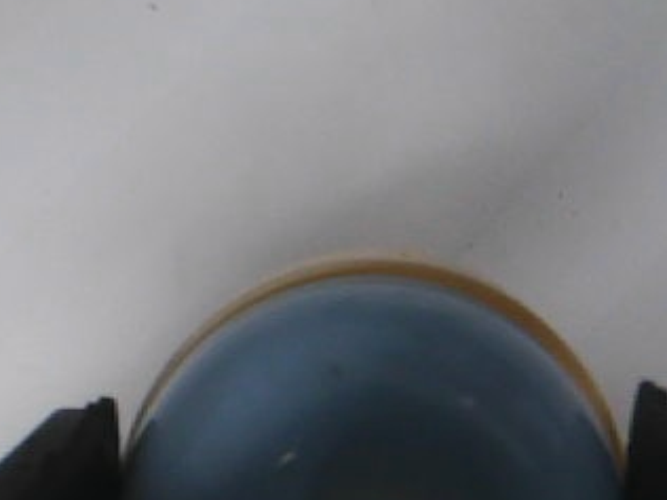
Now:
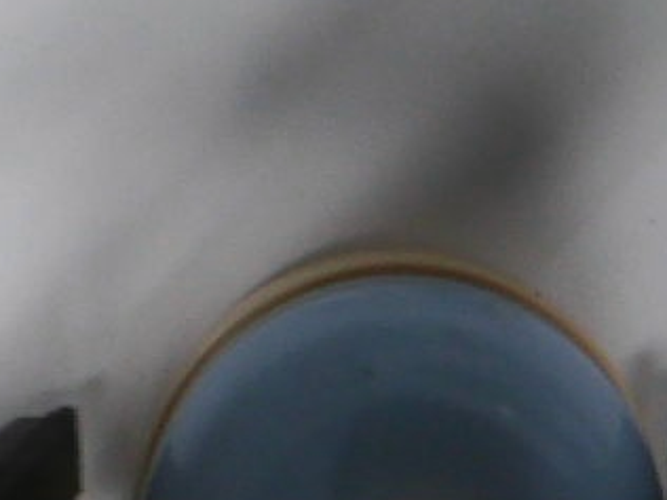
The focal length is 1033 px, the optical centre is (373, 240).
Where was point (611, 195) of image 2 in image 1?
[547, 181]
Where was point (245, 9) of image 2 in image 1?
[319, 66]
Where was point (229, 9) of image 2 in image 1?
[309, 66]
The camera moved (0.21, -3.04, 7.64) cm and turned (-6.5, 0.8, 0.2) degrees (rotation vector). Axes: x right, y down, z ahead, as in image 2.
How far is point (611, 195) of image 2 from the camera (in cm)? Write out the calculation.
Same point in image 1: (547, 181)
Lens distortion: small
Corrected for the turn = (547, 181) rotated by (6.5, -0.8, -0.2) degrees = (534, 62)
Shift in y = 62 - 195 = -133 px
Pixels from centre = 62 - 240 = -178 px
Depth = (focal length × move down - pixels from centre × move ahead) / shift = (1033 × (-3.04) - (-178) × 7.64) / (-133) = (-3140.32 - (-1359.92)) / (-133) = -1780.4 / (-133) = 13.4 cm
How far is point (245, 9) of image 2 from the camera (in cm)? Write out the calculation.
Same point in image 1: (319, 66)
Lens distortion: small
Corrected for the turn = (319, 66) rotated by (6.5, -0.8, -0.2) degrees = (302, -57)
Shift in y = -57 - 9 = -66 px
Pixels from centre = -57 - 240 = -297 px
Depth = (focal length × move down - pixels from centre × move ahead) / shift = (1033 × (-3.04) - (-297) × 7.64) / (-66) = (-3140.32 - (-2269.08)) / (-66) = -871.24 / (-66) = 13.2 cm
